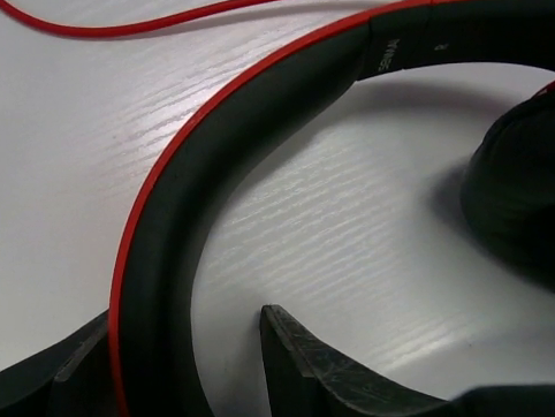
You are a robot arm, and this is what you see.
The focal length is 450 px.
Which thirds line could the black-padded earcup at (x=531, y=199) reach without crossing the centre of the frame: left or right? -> Right
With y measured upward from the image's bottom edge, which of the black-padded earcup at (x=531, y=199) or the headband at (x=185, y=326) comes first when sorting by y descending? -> The black-padded earcup
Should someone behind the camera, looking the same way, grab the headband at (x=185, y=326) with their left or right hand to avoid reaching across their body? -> Left
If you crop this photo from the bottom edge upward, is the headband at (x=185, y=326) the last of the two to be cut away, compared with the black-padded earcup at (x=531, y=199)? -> No
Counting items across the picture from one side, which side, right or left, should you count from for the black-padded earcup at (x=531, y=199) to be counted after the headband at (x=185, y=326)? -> Left
